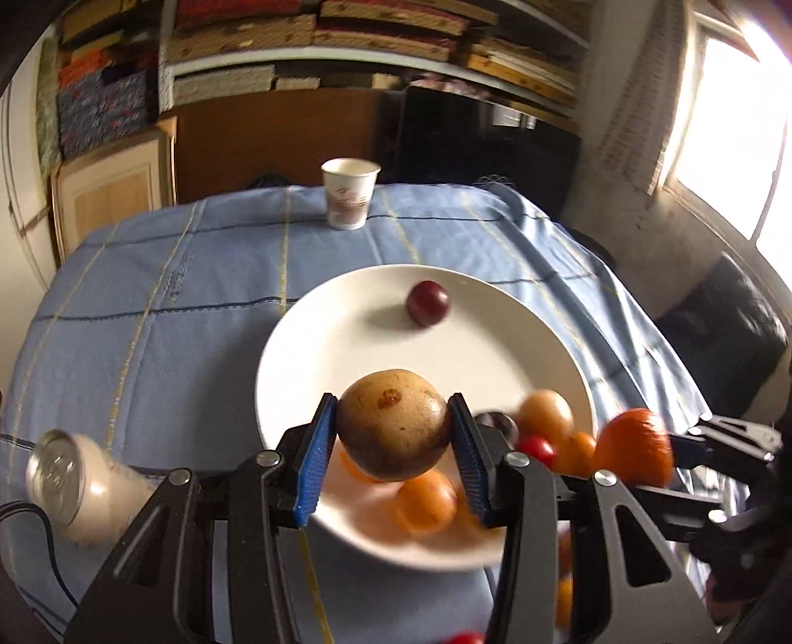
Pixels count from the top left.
will need to grip the dark fruit near [427, 300], how wide is it
(Unit: cm) Use a full sentence.
Answer:
From the image, the width of the dark fruit near [427, 300] is estimated at 3.8 cm.
How wide should I open the fingers to get around the pale speckled fruit near [391, 416], in cm? Use a full sentence.
Answer:
The pale speckled fruit near [391, 416] is roughly 4.0 cm across.
How far is the paper cup near [350, 180] to the pale speckled fruit near [391, 416], in cm? Use a full sentence.
Answer:
A string stretched from the paper cup near [350, 180] to the pale speckled fruit near [391, 416] would measure 31.8 cm.
